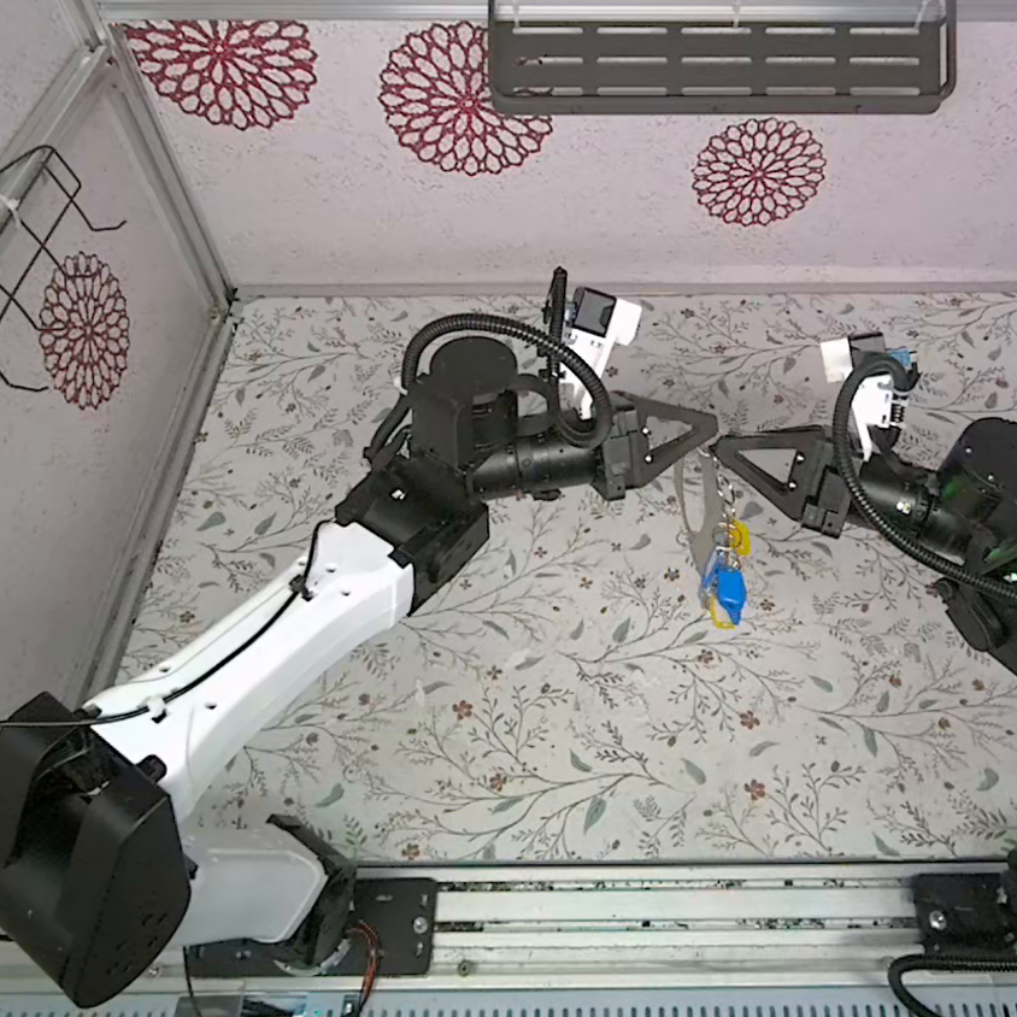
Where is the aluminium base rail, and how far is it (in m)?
(987, 933), 0.747 m
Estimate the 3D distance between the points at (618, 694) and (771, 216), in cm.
65.2
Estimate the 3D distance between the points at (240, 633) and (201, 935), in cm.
21.9
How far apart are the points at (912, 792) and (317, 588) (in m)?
0.609
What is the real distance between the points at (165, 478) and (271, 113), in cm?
46.2
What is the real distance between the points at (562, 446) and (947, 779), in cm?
52.0
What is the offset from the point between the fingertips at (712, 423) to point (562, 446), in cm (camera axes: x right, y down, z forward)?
-11.2, 1.3, -5.5
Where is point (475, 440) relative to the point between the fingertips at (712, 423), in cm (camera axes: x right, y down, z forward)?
-16.6, 0.6, -10.2
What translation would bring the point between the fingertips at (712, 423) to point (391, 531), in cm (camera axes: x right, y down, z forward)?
-21.6, 6.1, -12.4
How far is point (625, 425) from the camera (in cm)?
61.7
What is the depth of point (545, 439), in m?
0.628
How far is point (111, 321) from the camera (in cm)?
102.4
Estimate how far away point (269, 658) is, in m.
0.478
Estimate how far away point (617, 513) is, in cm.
102.0
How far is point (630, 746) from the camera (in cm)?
85.6
